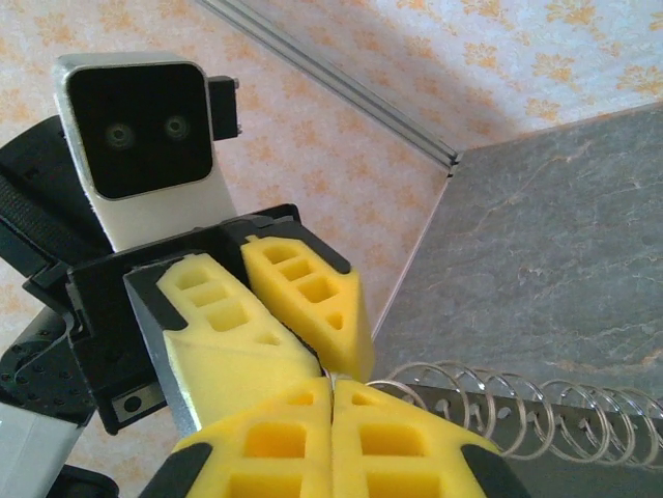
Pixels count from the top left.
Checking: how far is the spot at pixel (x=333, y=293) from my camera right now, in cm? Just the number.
12.1

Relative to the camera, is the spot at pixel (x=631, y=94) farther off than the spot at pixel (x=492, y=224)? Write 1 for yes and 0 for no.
0

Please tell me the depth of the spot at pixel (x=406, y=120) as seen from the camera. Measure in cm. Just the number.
80.5

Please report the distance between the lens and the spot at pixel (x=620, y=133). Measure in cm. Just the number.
48.1

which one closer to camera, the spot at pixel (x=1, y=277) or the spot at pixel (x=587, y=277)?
spot at pixel (x=587, y=277)

